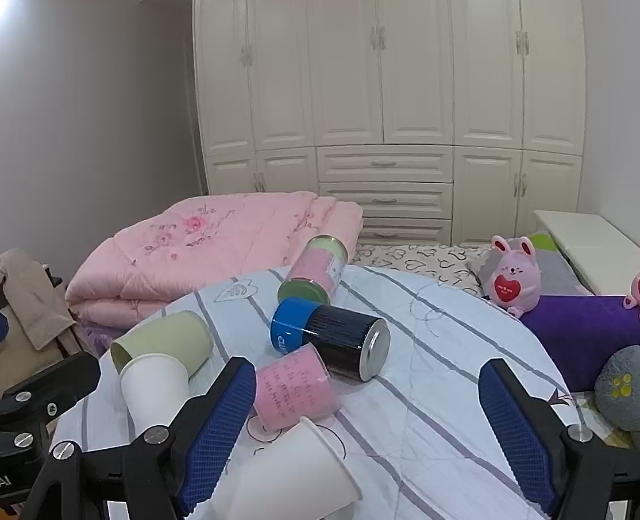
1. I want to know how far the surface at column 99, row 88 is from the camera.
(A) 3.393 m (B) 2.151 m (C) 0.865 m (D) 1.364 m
(B)
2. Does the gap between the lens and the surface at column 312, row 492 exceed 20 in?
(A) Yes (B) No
(B)
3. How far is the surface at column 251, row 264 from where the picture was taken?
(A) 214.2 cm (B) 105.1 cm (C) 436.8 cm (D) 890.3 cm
(B)
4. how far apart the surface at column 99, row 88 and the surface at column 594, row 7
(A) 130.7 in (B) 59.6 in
(A)
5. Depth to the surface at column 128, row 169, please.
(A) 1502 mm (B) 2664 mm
(B)
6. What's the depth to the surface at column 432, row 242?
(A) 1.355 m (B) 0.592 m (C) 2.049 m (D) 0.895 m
(C)
